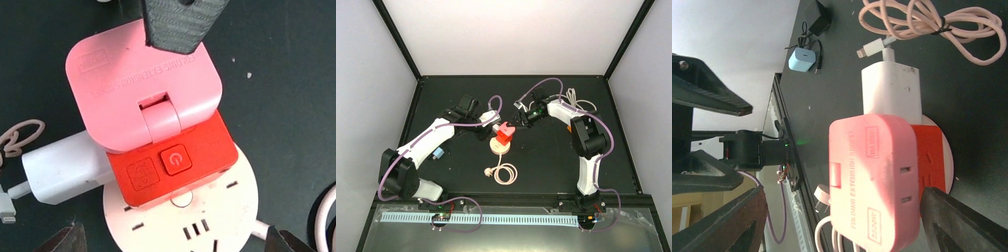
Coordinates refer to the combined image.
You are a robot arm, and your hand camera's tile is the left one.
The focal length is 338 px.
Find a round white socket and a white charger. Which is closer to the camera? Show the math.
Round white socket: at (190, 242), depth ≈ 21.0 cm
White charger: at (62, 172), depth ≈ 17.1 cm
Comparison: 17.1 < 21.0
Closer to the camera: white charger
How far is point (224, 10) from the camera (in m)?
0.279
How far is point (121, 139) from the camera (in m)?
0.147
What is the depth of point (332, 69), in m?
0.273
